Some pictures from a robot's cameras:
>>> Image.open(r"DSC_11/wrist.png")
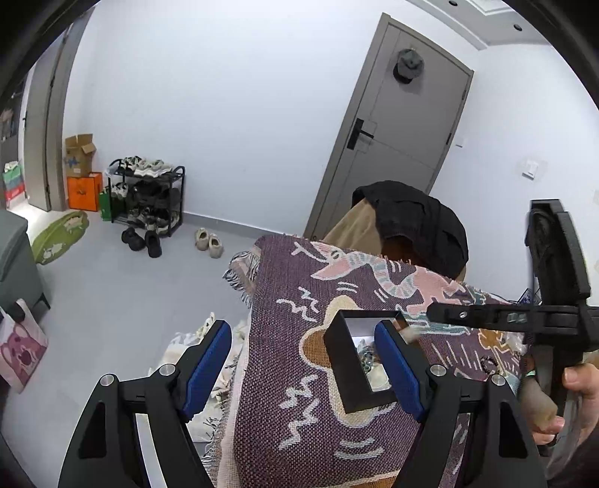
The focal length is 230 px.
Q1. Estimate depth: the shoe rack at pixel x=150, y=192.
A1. Roughly 1.36 m.

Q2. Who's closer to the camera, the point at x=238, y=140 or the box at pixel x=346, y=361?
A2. The box at pixel x=346, y=361.

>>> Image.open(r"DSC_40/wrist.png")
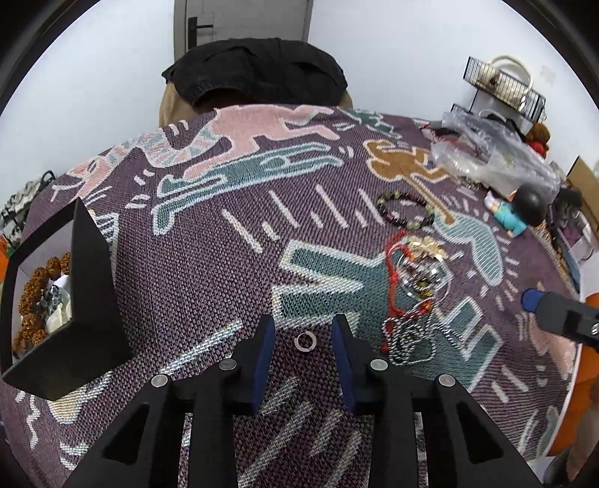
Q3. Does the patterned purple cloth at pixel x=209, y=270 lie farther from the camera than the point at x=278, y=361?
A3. Yep.

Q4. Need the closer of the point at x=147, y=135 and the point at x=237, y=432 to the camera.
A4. The point at x=237, y=432.

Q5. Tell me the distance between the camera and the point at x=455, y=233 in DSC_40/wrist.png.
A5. Roughly 0.21 m.

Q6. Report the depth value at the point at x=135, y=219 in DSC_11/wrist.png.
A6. Roughly 1.42 m.

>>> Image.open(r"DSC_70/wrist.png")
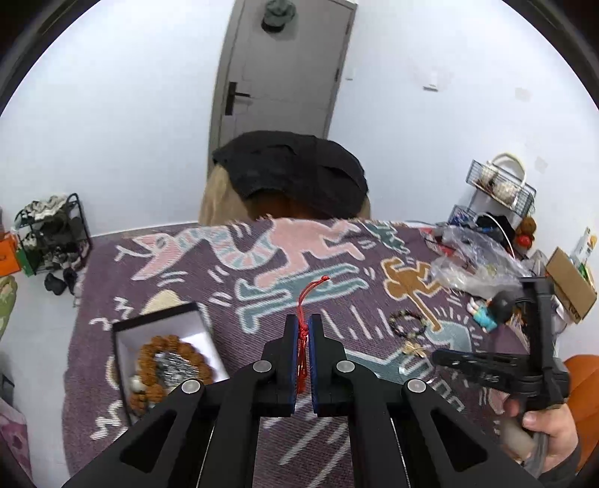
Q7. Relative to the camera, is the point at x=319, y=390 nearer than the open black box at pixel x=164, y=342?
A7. Yep.

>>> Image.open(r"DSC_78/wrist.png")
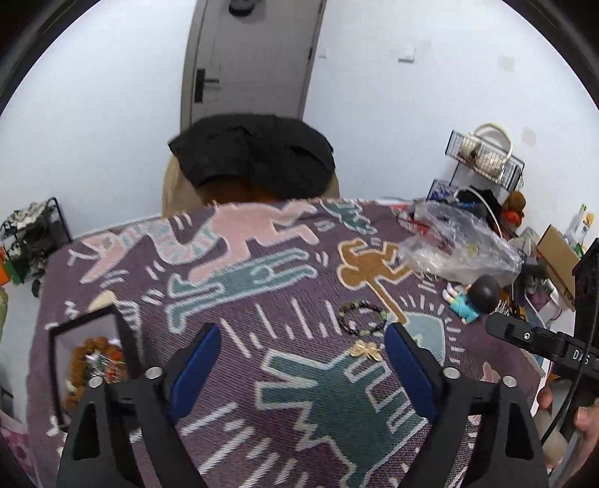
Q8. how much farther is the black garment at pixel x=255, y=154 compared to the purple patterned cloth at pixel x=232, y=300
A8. Roughly 0.29 m.

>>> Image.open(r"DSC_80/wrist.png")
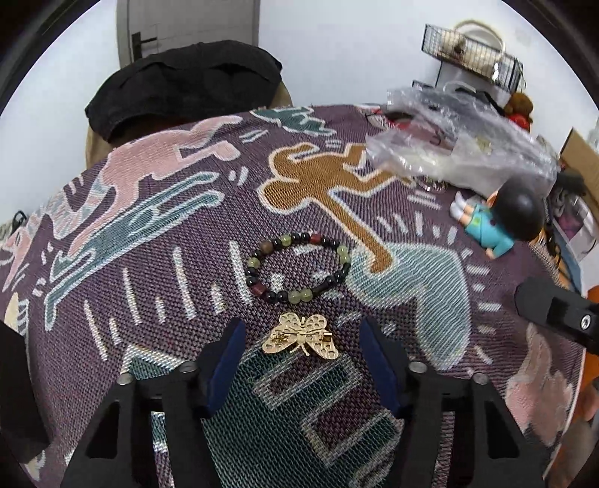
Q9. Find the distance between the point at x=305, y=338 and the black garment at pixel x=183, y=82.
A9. Roughly 0.55 m.

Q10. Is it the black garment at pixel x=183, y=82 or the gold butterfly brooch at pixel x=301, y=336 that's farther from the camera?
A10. The black garment.

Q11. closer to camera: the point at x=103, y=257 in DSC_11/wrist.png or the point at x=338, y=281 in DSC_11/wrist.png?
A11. The point at x=338, y=281 in DSC_11/wrist.png.

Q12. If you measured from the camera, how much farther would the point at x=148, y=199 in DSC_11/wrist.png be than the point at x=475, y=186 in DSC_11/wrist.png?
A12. Roughly 0.19 m.

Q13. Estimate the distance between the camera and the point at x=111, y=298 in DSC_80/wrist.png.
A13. Roughly 0.13 m.

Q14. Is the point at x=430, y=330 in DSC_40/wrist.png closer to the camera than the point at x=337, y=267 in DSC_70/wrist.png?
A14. Yep.

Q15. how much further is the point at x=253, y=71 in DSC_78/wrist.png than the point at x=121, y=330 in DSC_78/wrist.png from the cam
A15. Roughly 0.95 m.

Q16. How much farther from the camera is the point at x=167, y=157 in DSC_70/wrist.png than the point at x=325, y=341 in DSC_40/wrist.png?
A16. 1.10 m.

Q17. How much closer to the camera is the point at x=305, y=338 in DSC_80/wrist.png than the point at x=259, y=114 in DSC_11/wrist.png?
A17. 1.19 m.

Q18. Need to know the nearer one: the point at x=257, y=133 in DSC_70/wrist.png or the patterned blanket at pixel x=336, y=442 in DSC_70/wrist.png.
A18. The patterned blanket at pixel x=336, y=442 in DSC_70/wrist.png.

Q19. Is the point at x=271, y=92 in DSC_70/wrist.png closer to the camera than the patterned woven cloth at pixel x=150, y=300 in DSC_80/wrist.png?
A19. Nope.

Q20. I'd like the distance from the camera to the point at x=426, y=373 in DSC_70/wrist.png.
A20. Roughly 0.26 m.

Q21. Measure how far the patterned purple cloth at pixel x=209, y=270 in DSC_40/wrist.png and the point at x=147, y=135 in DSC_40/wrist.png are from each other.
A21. Roughly 0.27 m.

